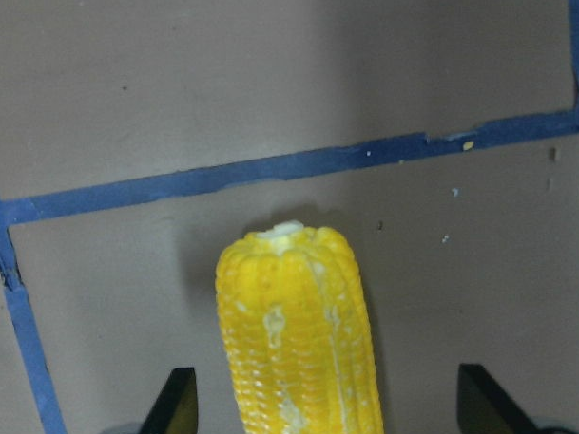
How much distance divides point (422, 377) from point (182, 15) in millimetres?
174

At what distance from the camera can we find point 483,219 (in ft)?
0.575

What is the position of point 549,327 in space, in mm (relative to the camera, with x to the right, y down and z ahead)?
(108, 46, 183)

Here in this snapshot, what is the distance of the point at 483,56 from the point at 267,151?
8.8cm

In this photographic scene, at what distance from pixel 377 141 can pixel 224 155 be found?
59 mm

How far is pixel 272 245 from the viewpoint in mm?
144

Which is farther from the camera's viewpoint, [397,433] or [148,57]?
[397,433]

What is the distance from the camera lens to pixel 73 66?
167 mm

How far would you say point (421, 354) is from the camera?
0.186 metres

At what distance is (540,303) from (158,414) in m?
0.154

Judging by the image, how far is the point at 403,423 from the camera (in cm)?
19.2

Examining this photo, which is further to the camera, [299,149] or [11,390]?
[11,390]

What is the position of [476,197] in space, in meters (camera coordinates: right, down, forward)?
(0.074, -0.008, 0.174)

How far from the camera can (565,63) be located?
164mm

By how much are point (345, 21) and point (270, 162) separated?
0.193 feet

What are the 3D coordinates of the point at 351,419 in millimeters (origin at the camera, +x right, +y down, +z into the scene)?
(20, 66, 144)

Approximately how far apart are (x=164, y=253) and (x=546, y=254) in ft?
0.506

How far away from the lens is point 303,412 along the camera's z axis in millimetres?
139

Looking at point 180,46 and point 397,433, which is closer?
point 180,46

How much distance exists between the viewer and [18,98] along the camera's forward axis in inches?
6.66

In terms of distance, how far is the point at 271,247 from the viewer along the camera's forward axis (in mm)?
144
